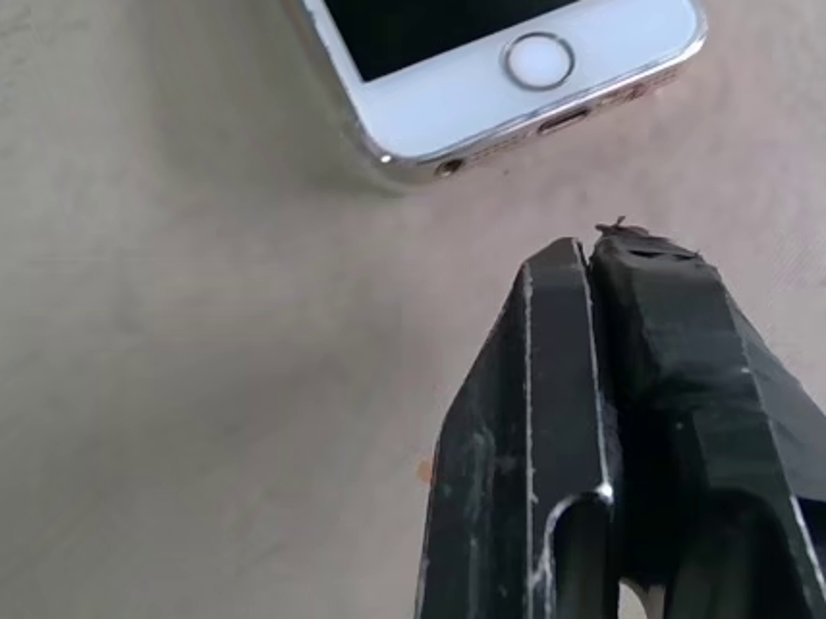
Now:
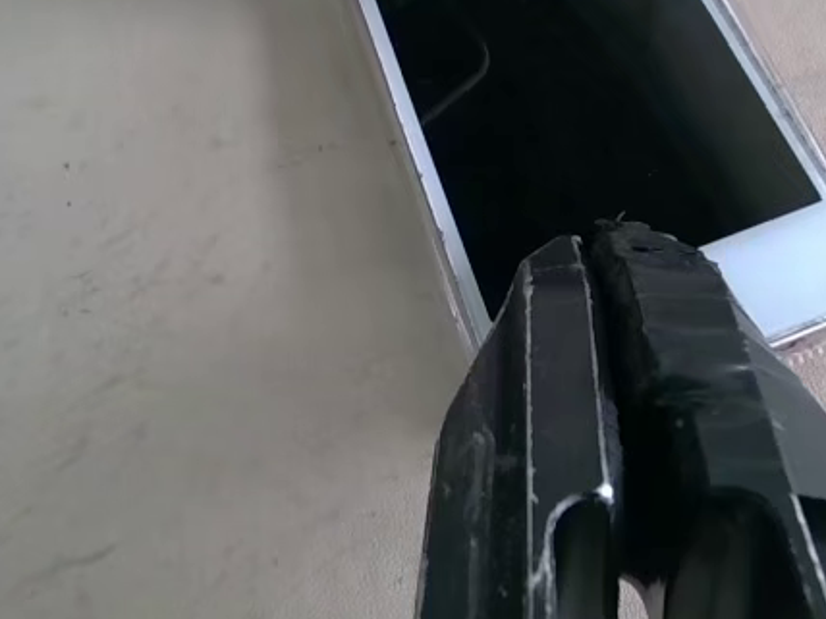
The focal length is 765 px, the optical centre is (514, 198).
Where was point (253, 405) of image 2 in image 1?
[107, 175]
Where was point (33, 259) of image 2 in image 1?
out of view
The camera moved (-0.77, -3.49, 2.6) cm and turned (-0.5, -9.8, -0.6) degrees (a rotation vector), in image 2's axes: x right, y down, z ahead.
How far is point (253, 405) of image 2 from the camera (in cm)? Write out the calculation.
Same point in image 1: (107, 175)
Lens distortion: small
With the camera's turn undone = (107, 175) rotated by (0.5, 9.8, 0.6) degrees = (262, 167)
Parallax in y = 167 − 405 = -238 px
Pixels from centre = 167 − 198 = -31 px
Depth = (focal length × move down − pixels from centre × move ahead) ÷ parallax = (765 × (-3.49) − (-31) × 2.6) ÷ (-238) = (-2669.85 − (-80.6)) ÷ (-238) = -2589.25 ÷ (-238) = 10.9 cm
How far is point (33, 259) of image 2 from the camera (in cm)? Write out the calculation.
Same point in image 1: out of view, so can't triangulate
Estimated depth ≈ 12.0 cm
